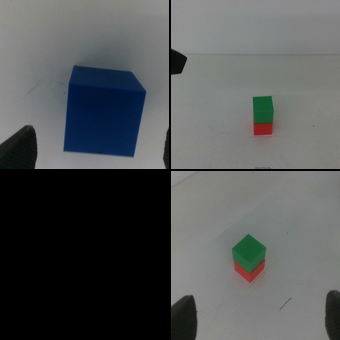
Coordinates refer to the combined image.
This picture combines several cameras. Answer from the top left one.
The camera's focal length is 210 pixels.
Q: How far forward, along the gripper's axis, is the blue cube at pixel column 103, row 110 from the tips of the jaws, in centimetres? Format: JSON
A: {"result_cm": 2.3}
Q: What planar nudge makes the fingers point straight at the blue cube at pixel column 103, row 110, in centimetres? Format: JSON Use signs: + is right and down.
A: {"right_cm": 0.2, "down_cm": -0.7}
